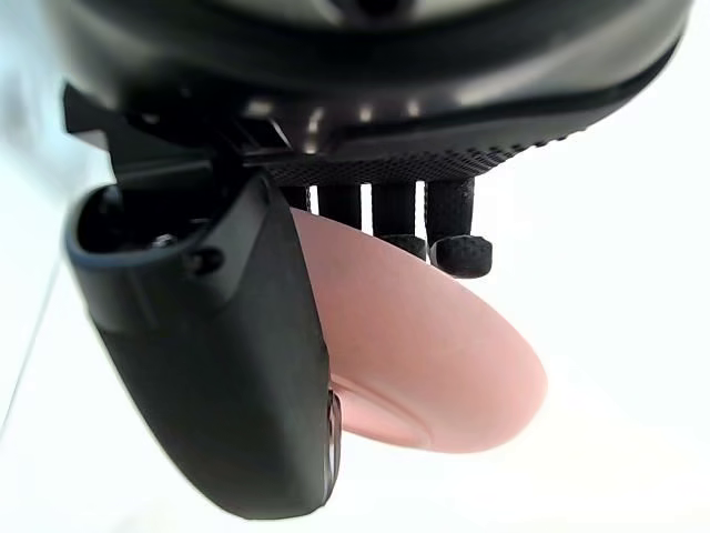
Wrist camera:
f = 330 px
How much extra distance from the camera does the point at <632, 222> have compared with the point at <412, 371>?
Around 29.4 cm.
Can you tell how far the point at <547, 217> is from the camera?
Around 37.6 cm.
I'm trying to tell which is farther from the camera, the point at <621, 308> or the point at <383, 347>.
The point at <621, 308>.
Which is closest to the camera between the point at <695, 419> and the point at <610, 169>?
The point at <695, 419>.
